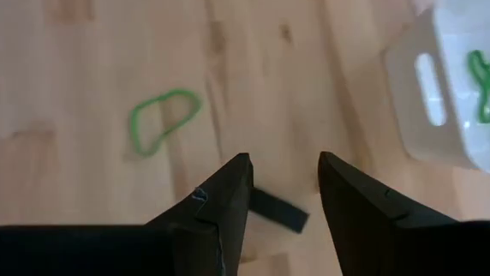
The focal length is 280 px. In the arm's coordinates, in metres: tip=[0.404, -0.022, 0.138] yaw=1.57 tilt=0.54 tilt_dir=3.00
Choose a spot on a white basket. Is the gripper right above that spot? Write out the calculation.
White basket: at (482, 19)
Where the gripper would land: (261, 168)
Error right in the picture: about 0.213 m
Error up in the picture: about 0.143 m
Picture right, in the arm's axes = (cos(yaw), sin(yaw)) = (cos(1.57), sin(1.57)) = (0.001, 1.000)
Picture up, in the arm's axes = (-sin(yaw), cos(yaw)) = (-1.000, 0.001)
Move = error right * picture right + error up * picture up = 0.213 * (0.001, 1.000) + 0.143 * (-1.000, 0.001) = (-0.143, 0.213) m
Target = tip + move = (0.404, -0.022) + (-0.143, 0.213) = (0.261, 0.191) m
Length of the move = sqrt((-0.143)^2 + 0.213^2) = 0.257 m
Lined up (within 0.02 m)? 0.257 >= 0.02, so no
